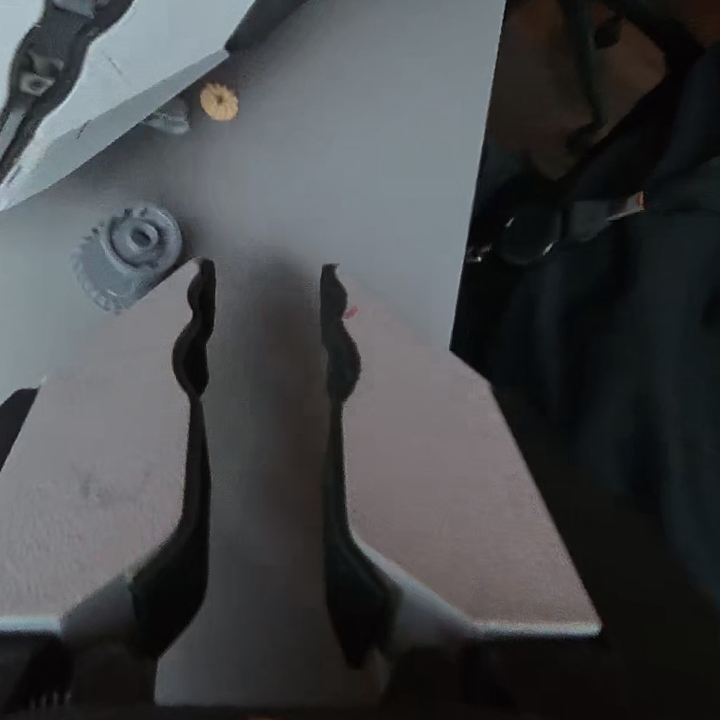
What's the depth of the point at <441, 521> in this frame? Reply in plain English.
The distance between the lens and the point at <441, 521> is 7.8 cm.
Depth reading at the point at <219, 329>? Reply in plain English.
The camera is separated from the point at <219, 329> by 17.9 cm.
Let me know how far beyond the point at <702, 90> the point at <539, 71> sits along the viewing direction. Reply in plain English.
Depth-wise, the point at <539, 71> exceeds the point at <702, 90> by 117.1 cm.
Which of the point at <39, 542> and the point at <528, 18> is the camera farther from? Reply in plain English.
In terms of distance to the camera, between the point at <39, 542> and the point at <528, 18> the larger belongs to the point at <528, 18>.
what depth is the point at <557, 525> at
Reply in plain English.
The depth of the point at <557, 525> is 7.9 cm.
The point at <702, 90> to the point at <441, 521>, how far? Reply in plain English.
The segment joining the point at <702, 90> and the point at <441, 521> has a length of 28.3 cm.
